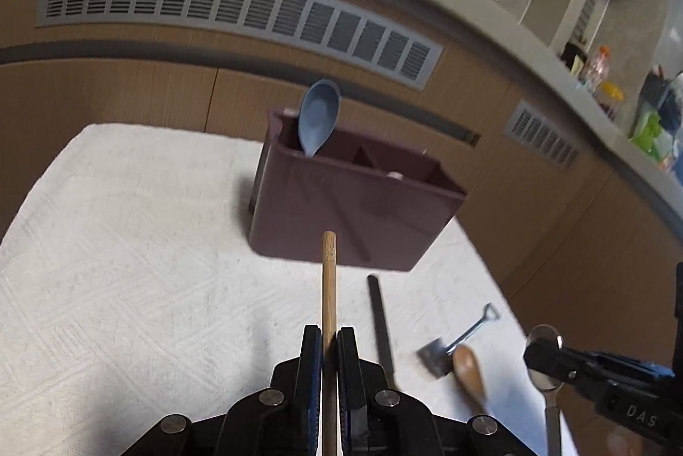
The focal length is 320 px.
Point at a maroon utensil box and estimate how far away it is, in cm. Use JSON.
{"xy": [387, 219], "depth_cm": 27.0}
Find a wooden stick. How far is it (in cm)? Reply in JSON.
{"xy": [329, 240], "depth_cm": 15.0}
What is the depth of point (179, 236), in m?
0.256
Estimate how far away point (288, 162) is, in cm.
21.4
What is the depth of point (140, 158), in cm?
31.1
